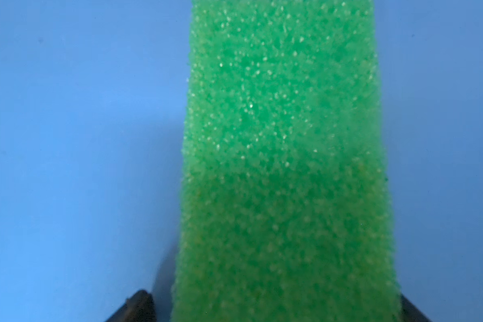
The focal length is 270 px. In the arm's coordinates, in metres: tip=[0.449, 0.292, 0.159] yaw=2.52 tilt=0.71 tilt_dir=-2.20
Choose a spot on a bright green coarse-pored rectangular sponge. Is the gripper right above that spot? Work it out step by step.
Bright green coarse-pored rectangular sponge: pixel (286, 286)
Spot straight below the gripper: (265, 302)
Gap right in the image ≈ 0.007 m
Gap up in the image ≈ 0.007 m
Image right, in the arm's axes = (cos(yaw), sin(yaw)) = (cos(2.52), sin(2.52)) = (-0.813, 0.582)
Image up, in the arm's axes = (-sin(yaw), cos(yaw)) = (-0.582, -0.813)
Move = gap right * image right + gap up * image up = 0.007 * (-0.813, 0.582) + 0.007 * (-0.582, -0.813) = (-0.010, -0.002) m
Goal = tip + move = (0.449, 0.292) + (-0.010, -0.002) = (0.439, 0.290) m
Distance to move = sqrt((-0.010)^2 + (-0.002)^2) = 0.010 m
Lined up (within 0.02 m)? 0.010 < 0.02, so yes
